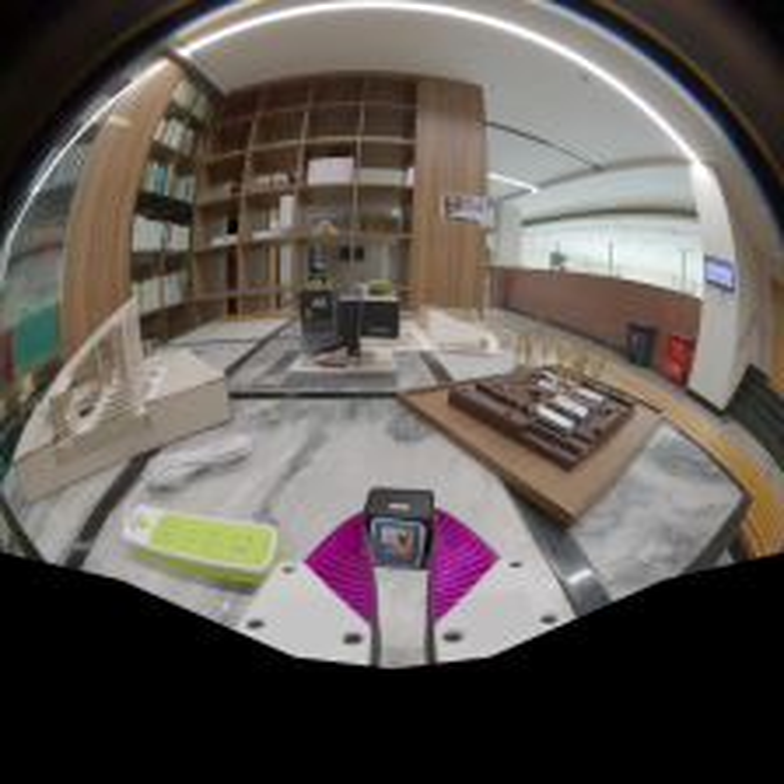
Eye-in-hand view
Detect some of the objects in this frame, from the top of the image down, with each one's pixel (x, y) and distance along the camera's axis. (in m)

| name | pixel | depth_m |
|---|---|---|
| white box | [320, 169] | 2.308 |
| white architectural model | [446, 330] | 1.189 |
| black trash bin | [638, 337] | 3.381 |
| brown architectural model | [561, 414] | 0.506 |
| white cable | [169, 470] | 0.321 |
| green and white power strip | [232, 551] | 0.230 |

